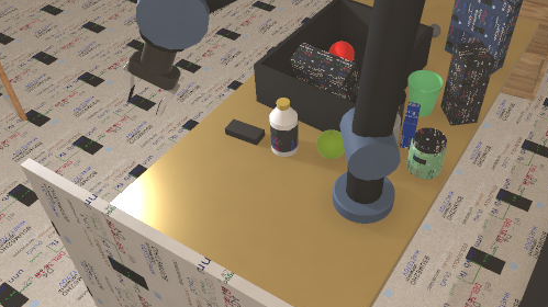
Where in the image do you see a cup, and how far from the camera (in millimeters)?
(424,83), 1420 millimeters

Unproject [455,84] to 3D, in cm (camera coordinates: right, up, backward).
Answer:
(43.6, 16.5, -132.7)

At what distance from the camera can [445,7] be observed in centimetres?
177.6

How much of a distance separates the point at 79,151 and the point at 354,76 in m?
1.564

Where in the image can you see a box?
(483, 16)

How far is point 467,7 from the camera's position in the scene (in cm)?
147.4

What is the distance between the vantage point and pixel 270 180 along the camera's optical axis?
1.286 m

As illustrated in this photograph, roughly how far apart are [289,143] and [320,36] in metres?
0.437

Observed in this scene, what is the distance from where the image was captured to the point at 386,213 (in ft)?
3.873

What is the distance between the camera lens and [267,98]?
1.447 metres

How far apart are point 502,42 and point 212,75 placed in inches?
67.09

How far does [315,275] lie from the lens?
3.616 feet

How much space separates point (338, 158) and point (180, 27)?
610 mm

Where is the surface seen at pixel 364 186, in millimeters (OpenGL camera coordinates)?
(185, -69, -1140)

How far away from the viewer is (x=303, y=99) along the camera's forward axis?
4.467 ft

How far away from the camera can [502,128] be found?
252.1 cm
